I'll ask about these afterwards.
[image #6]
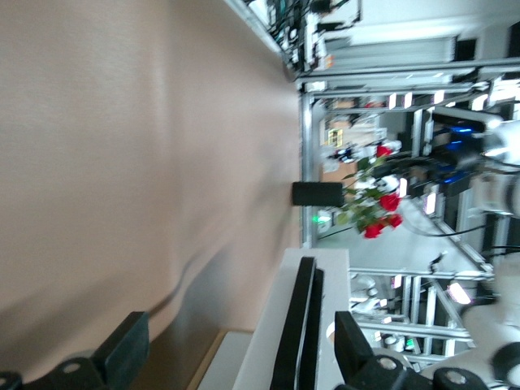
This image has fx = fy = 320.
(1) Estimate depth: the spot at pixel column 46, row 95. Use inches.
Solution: approximately 7.5 inches
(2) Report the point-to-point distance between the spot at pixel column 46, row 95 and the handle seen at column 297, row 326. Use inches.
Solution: approximately 8.8 inches
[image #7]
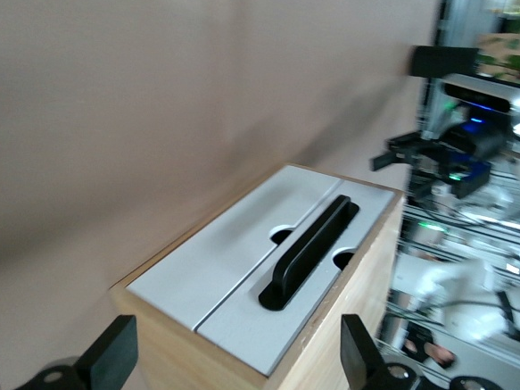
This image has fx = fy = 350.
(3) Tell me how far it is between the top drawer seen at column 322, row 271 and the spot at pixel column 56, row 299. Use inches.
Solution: approximately 10.3 inches
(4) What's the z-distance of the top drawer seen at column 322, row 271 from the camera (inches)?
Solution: approximately 14.5 inches
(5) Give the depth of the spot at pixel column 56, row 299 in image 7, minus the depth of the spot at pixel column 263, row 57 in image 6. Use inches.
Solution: -16.4 inches
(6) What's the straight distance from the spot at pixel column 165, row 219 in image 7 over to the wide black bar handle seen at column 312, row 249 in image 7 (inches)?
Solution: approximately 6.9 inches
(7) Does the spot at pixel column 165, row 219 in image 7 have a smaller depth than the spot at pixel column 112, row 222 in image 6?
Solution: no
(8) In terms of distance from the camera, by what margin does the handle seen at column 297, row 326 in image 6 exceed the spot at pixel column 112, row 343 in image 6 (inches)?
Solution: approximately 4.2 inches
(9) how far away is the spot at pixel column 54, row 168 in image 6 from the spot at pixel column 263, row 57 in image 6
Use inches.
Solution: approximately 25.2 inches
